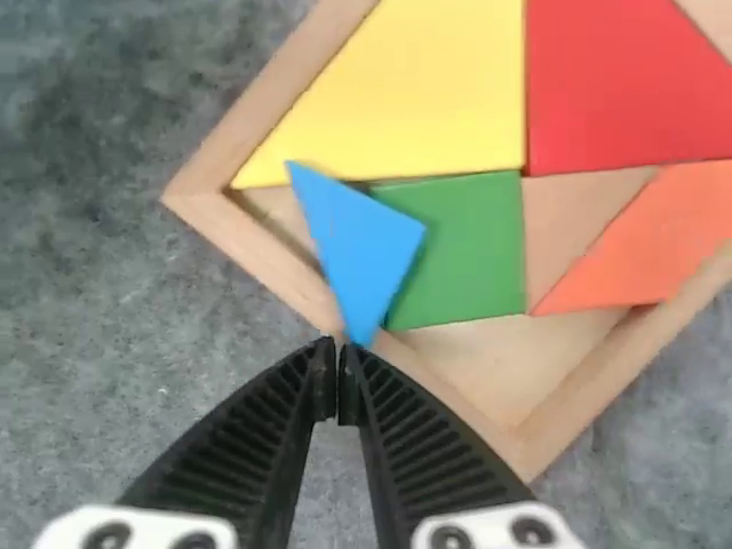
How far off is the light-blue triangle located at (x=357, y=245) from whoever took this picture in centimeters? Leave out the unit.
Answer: 13
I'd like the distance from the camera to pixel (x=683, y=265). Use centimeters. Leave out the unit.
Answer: 14
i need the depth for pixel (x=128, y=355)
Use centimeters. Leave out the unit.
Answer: 14
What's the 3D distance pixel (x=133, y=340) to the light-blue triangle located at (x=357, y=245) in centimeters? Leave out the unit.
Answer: 7
